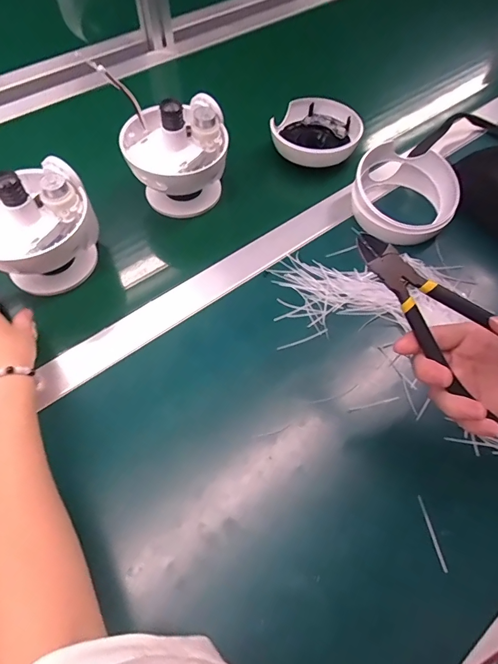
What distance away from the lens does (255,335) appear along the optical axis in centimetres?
40.7

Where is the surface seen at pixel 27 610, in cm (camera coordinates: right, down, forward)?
(-12.8, 16.0, 23.4)

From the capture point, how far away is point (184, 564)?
314 millimetres

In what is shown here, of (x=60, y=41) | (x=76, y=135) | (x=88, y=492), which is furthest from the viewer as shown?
(x=60, y=41)

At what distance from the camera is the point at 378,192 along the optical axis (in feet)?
1.744

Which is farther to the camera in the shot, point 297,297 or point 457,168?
point 457,168

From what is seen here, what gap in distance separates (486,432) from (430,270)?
0.786ft

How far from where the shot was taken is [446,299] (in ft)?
0.891

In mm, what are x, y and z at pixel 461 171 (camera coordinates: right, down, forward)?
(247, -187, 474)

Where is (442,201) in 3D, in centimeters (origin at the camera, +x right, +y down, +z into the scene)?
(23.0, -15.5, 48.3)

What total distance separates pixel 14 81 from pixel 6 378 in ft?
1.917

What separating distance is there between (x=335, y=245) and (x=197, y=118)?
8.07 inches

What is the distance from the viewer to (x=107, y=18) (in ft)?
3.280

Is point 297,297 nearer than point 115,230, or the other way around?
point 297,297

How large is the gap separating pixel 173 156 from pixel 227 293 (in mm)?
168

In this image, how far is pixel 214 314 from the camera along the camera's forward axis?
1.352ft

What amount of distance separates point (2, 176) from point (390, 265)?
0.339 m

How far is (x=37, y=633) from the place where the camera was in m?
0.230

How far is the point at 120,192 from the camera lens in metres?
0.714

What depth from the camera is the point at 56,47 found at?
0.988 metres

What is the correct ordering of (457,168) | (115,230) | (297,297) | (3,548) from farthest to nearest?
(115,230), (457,168), (297,297), (3,548)

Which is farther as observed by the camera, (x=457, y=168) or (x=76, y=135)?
(x=76, y=135)

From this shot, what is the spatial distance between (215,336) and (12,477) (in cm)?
20.5
